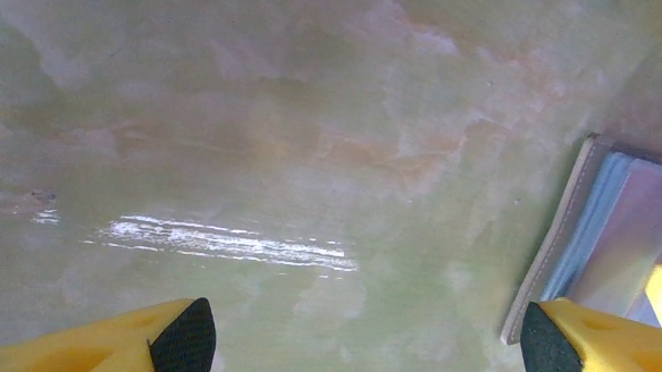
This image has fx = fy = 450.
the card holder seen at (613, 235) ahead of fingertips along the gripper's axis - 4 in
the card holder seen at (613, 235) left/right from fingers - right by 5 in
